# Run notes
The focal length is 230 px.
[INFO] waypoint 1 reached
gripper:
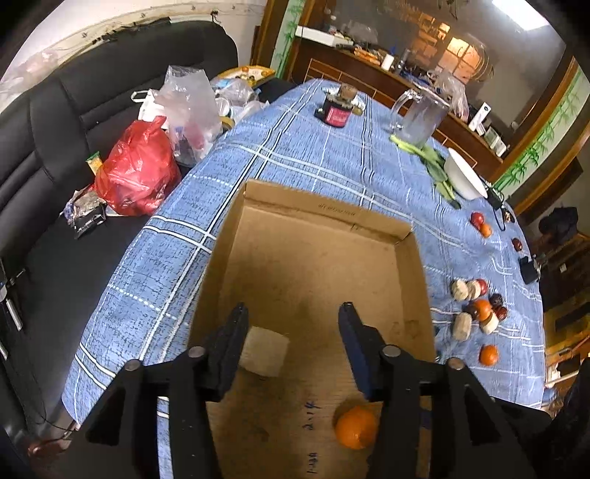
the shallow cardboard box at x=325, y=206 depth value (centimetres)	23.5
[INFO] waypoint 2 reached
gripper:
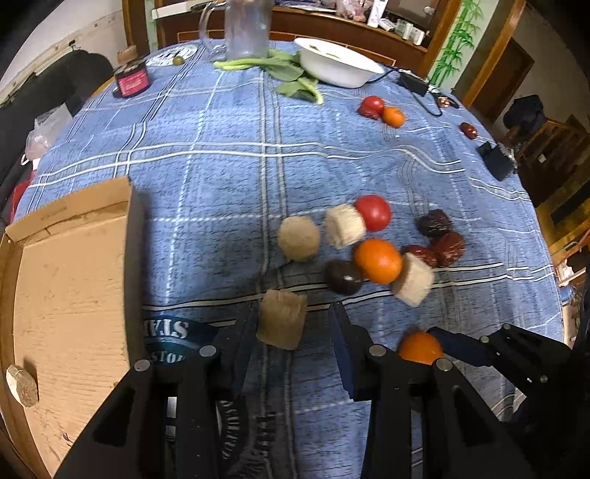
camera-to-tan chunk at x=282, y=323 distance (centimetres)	10.9
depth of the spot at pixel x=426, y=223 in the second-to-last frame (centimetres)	32.3
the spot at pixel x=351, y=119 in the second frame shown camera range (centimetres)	23.9
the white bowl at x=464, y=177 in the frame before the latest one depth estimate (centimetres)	36.9
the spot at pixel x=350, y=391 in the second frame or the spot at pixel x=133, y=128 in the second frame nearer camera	spot at pixel x=350, y=391 in the second frame
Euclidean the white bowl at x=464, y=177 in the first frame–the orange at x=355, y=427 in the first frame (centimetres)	49.5
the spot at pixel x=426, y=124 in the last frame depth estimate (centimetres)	25.7
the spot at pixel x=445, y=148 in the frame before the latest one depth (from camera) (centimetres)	55.5
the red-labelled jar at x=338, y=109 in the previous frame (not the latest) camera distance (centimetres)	36.2
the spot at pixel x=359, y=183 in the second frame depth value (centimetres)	18.0
